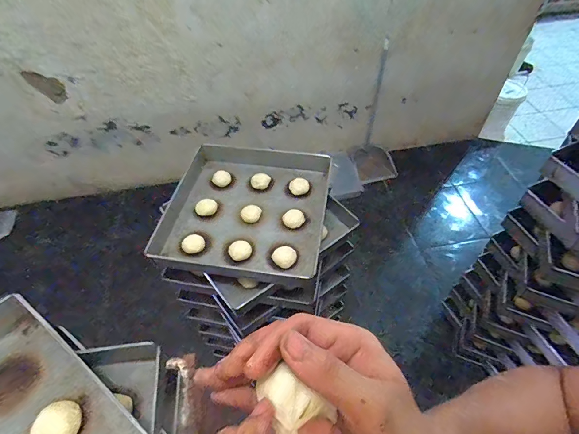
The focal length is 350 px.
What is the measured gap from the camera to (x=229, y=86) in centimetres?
179.3

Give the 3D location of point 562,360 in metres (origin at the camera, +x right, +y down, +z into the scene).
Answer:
(0.814, 0.429, 1.032)

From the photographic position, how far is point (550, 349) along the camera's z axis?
104.5 centimetres

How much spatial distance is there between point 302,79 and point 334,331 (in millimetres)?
1780

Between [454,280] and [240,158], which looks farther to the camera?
[454,280]

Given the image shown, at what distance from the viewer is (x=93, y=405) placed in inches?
20.18

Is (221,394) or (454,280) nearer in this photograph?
(221,394)

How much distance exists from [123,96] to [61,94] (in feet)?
0.875

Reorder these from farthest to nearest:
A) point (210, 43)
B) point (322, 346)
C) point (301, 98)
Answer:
point (301, 98)
point (210, 43)
point (322, 346)

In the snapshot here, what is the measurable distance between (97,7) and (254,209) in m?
1.177

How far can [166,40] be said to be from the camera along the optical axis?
5.120 feet

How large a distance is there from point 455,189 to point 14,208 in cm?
252.0

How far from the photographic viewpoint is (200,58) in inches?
65.20

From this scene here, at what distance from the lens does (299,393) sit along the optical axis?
0.664 ft

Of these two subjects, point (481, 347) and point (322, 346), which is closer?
point (322, 346)

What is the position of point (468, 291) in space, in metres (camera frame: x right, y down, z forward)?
(0.686, 0.286, 1.323)

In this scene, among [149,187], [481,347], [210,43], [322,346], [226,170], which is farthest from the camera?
[149,187]

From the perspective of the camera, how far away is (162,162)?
1.994 m

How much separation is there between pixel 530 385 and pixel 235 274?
1.993 feet

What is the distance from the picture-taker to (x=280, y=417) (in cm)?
19.9

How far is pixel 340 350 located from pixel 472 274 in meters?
1.237

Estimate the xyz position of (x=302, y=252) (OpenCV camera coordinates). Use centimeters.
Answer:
(3.4, 9.1, 89.0)

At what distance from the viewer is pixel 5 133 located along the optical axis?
1.715m
